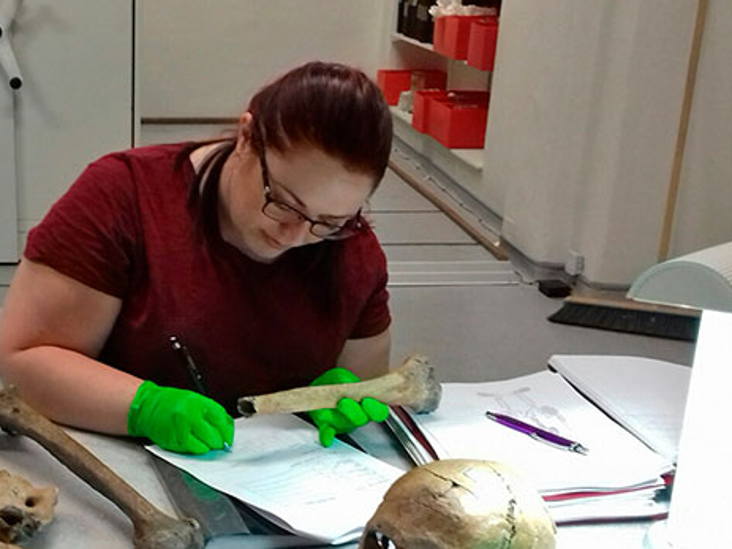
Distance of the eyeglasses from the lens?
1.82 metres.
Okay, and how long is the eyeglasses?
0.12 metres.
need width of the t-shirt sleeve seen at (92, 230)
0.16 metres.
Please compute the straight-line distance between the t-shirt sleeve seen at (92, 230) and the eyeglasses seen at (298, 215).
0.27 metres.
